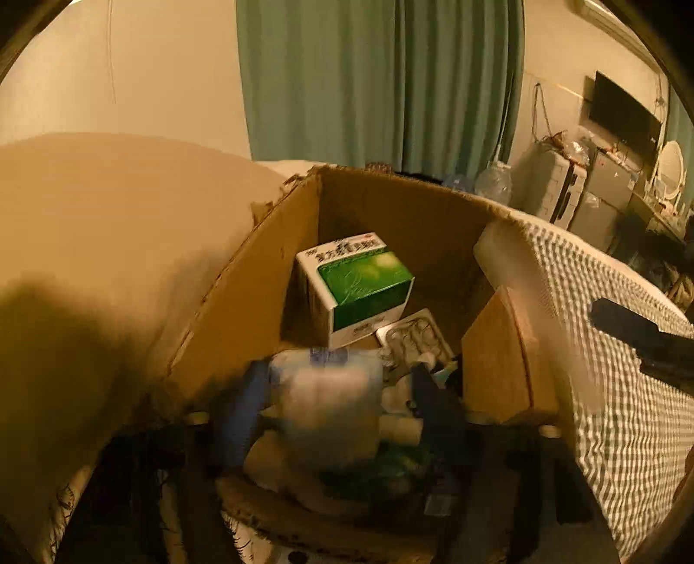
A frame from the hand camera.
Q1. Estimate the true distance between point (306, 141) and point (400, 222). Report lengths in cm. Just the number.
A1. 84

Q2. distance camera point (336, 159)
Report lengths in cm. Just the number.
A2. 112

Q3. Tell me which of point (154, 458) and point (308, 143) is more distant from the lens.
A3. point (308, 143)

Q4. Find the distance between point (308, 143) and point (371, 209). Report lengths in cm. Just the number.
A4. 84

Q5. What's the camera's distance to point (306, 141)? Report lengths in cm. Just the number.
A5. 90

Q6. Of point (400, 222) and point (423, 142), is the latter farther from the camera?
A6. yes

